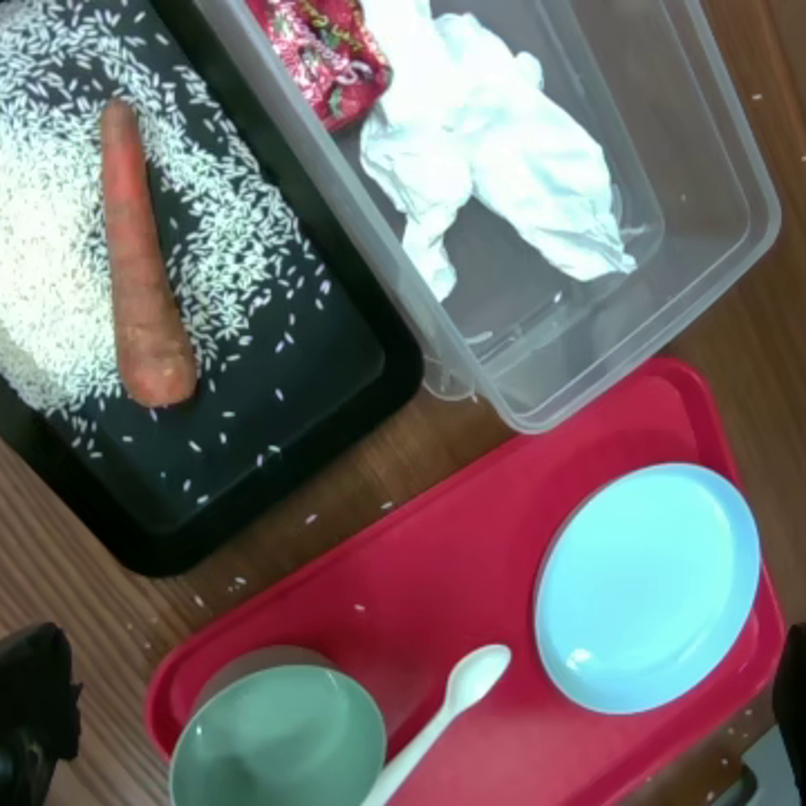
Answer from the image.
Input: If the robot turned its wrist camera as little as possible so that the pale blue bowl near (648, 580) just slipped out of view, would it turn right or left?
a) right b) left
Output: b
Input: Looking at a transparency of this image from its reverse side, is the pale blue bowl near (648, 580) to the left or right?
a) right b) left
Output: b
